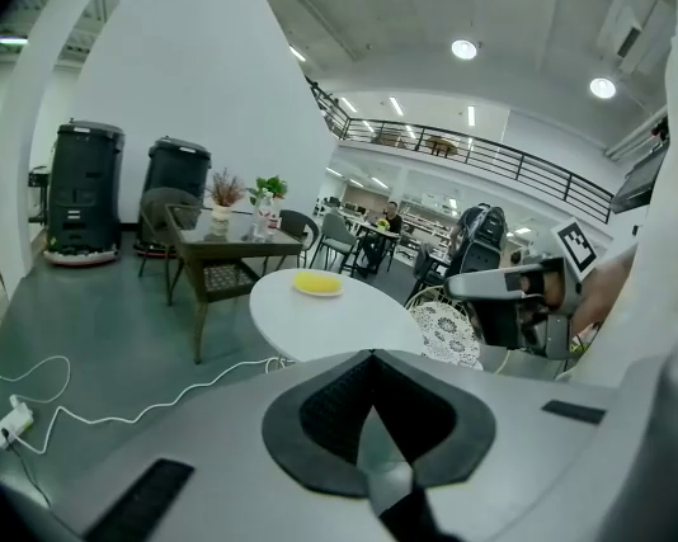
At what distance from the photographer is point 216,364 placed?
911 mm

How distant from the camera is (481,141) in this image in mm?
3181

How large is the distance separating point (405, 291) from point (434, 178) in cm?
312.5

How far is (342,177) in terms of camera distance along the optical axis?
5431mm

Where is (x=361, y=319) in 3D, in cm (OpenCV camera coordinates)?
(6.0, 13.6, 52.9)

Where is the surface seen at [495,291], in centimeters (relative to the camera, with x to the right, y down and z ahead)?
(15.3, 2.3, 15.1)

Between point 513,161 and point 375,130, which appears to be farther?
point 375,130

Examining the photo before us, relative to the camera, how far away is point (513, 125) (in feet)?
8.758

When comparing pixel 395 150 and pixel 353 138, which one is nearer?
pixel 395 150

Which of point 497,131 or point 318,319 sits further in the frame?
point 497,131

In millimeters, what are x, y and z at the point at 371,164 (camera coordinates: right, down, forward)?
(840, -2976, 4805)

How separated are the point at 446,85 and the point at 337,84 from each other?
9.924ft

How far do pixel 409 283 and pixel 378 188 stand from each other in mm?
3140

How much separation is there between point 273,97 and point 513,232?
5907 millimetres

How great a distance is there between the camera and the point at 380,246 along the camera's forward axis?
3121 mm

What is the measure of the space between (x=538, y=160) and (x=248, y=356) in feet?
19.546

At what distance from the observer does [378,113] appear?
454.4 centimetres

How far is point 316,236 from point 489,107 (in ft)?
17.678

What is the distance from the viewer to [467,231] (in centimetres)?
145.0

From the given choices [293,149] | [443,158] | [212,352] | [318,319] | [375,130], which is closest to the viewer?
[318,319]

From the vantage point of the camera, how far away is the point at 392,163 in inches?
173.49

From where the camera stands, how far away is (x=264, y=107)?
197.4cm

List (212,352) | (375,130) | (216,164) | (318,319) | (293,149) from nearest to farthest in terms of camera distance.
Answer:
(318,319) → (212,352) → (216,164) → (293,149) → (375,130)
